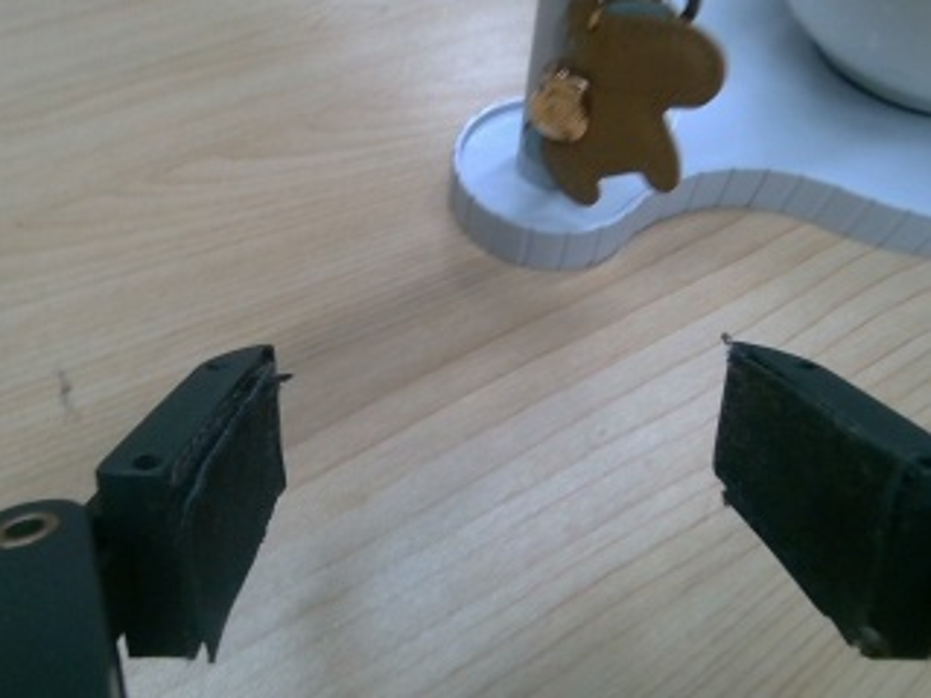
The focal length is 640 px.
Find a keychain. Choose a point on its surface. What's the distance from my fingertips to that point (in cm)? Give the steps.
Where the fingertips would meet: pixel (486, 389), depth: about 11.4 cm
Keychain: pixel (640, 68), depth: about 14.0 cm
Forward = object depth - fingertip depth = 14.0 - 11.4 = 2.6 cm
Right of the fingertips: about 3.7 cm
Down from the fingertips: about -6.9 cm
Straight-line distance = sqrt(forward^2 + right^2 + down^2) = sqrt(2.6^2 + 3.7^2 + (-6.9)^2) = 8.2 cm
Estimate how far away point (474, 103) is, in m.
0.222
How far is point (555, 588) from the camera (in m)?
0.139
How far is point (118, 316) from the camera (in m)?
0.173
